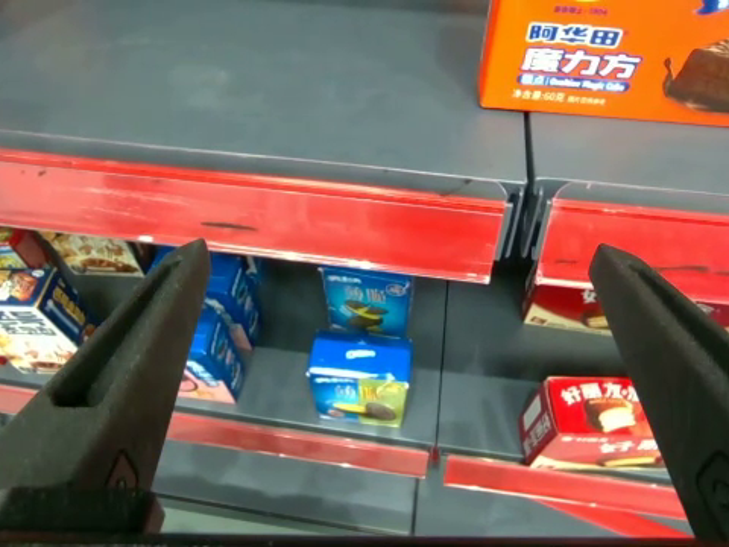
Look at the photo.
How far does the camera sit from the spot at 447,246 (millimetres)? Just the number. 227
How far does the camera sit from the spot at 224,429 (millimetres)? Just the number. 567
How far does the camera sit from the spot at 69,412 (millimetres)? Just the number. 75
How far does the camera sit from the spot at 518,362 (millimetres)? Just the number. 590
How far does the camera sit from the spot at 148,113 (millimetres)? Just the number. 247
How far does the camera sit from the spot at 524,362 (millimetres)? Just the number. 589
